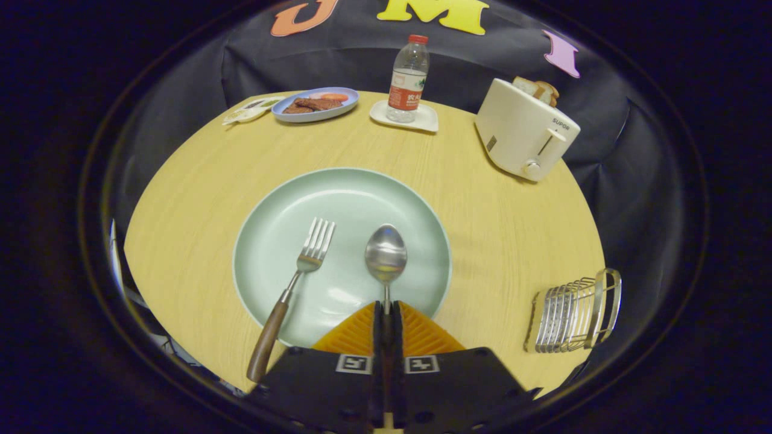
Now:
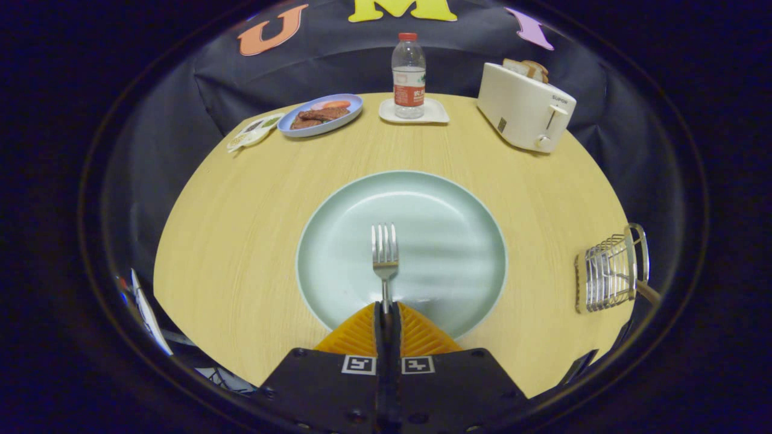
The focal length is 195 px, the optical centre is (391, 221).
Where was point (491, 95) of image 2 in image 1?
[490, 111]
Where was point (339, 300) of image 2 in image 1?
[269, 286]
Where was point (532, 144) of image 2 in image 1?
[518, 169]
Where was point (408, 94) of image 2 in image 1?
[402, 97]
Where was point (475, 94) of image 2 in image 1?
[476, 109]
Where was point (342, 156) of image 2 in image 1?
[317, 147]
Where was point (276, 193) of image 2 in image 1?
[247, 172]
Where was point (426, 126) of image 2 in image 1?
[412, 132]
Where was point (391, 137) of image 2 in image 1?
[372, 137]
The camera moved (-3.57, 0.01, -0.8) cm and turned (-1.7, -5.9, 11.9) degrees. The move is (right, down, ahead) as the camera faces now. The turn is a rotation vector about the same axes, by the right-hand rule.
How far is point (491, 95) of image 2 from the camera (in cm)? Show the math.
Match in image 1: (490, 111)
Lens distortion: too large to triangulate
Estimated depth: about 27.2 cm
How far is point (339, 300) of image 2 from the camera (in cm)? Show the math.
Match in image 1: (269, 286)
Lens distortion: too large to triangulate
Estimated depth: about 16.5 cm
